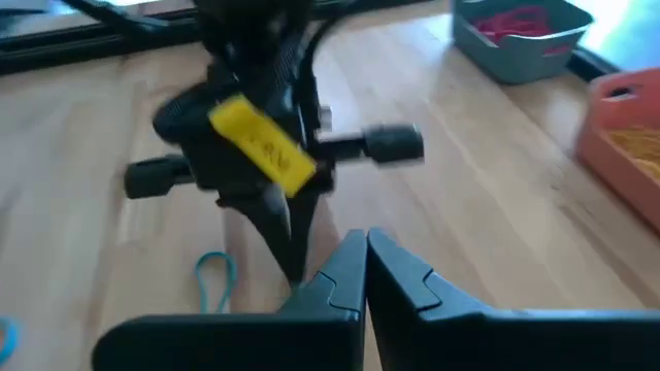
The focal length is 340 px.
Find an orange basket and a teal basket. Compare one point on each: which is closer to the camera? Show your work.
Orange basket: pixel (624, 99), depth ≈ 29.3 cm
Teal basket: pixel (517, 61), depth ≈ 35.0 cm
Depths: 29.3 < 35.0
Closer: orange basket
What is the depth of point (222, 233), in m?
0.270
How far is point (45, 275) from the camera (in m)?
0.253
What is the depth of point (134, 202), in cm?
29.5
